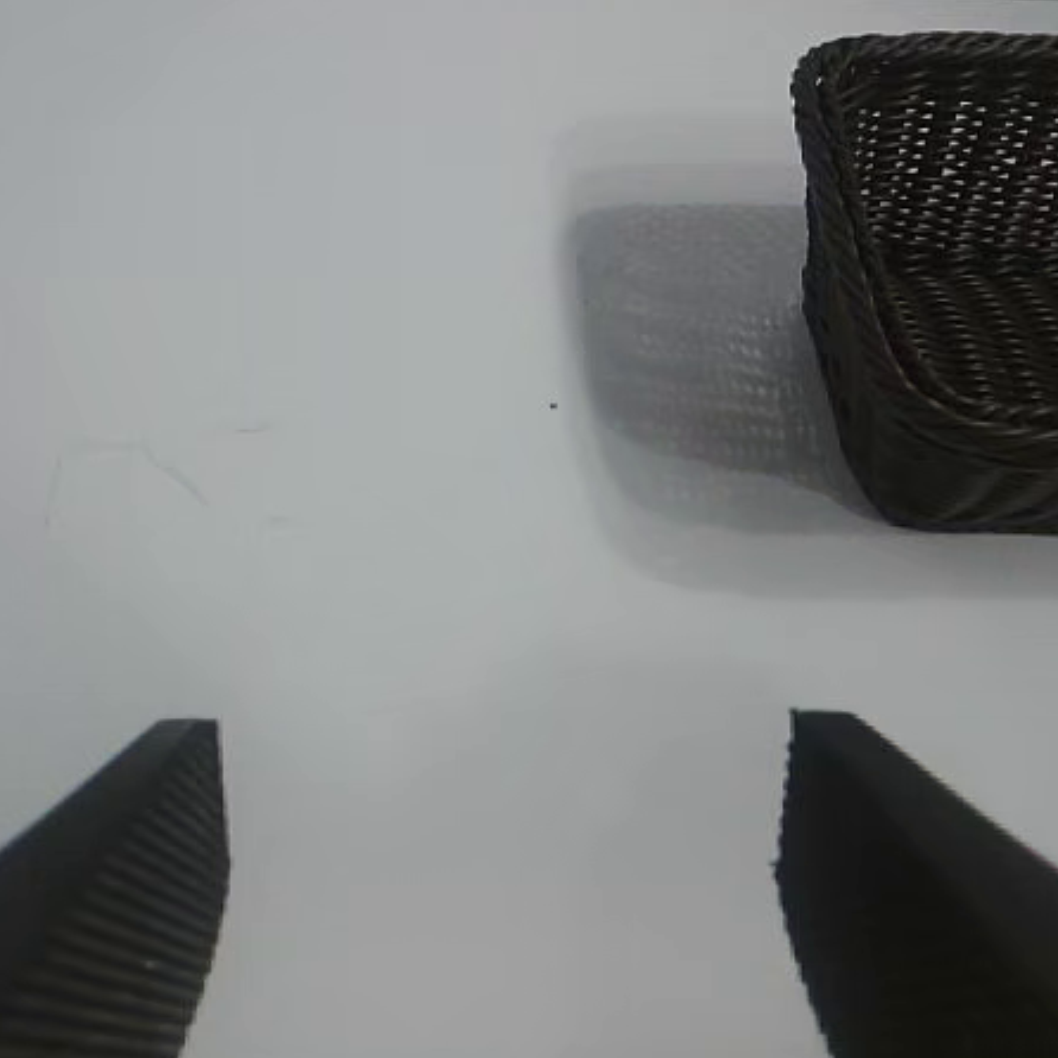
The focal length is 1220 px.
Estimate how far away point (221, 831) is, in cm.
12.0
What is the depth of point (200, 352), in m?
0.477
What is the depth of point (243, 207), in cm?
53.1
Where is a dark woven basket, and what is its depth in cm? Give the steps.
Position in the image: (1035, 205)
Opposite edges: (1025, 36), (1025, 530)
Span in the image = 530 - 36 = 494 px
True span ≈ 18.6 cm
Distance from the camera = focal length · true span / span in the image = 1220 · 18.6 / 494 = 45.9 cm
